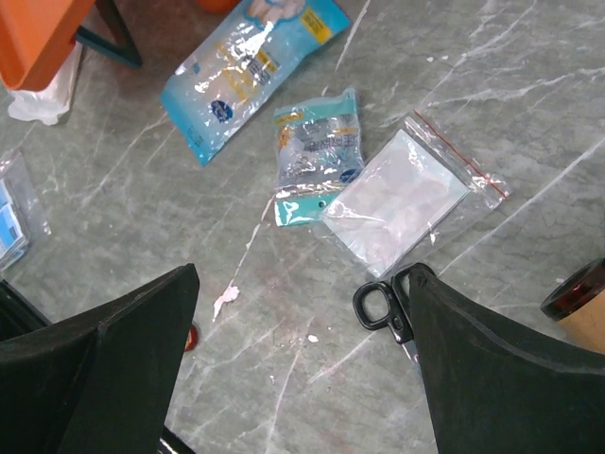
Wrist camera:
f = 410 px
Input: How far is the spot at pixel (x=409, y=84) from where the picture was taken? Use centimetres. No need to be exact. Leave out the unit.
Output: 31
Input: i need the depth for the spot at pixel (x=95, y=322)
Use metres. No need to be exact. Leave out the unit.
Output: 0.09
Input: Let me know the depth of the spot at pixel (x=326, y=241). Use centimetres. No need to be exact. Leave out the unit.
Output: 32
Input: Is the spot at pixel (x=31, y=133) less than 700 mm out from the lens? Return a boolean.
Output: True
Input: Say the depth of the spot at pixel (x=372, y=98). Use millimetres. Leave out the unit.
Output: 317
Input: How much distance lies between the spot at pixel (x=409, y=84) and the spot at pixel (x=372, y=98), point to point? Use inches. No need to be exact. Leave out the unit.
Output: 1
